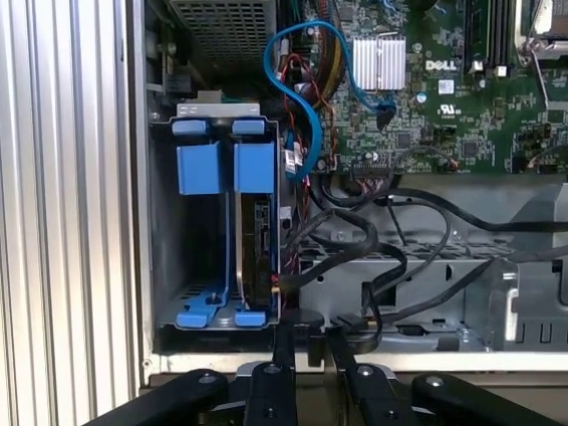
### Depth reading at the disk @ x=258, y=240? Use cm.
about 22.0 centimeters

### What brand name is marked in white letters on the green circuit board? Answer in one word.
Dell

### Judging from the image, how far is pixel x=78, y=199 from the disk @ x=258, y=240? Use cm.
about 23.1 centimeters

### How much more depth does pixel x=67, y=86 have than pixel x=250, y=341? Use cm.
about 14.8 centimeters

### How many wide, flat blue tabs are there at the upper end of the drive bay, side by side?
Two

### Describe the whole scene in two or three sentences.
The view looks down into an open metal computer case, with a green circuit board at the upper right and blue plastic drive carriers at the left of the case. Black cables run across the lower right of the case, and a bright blue cable curves near the board. A ridged silvery surface lies to the left, and black gripper parts reach in from the bottom edge.

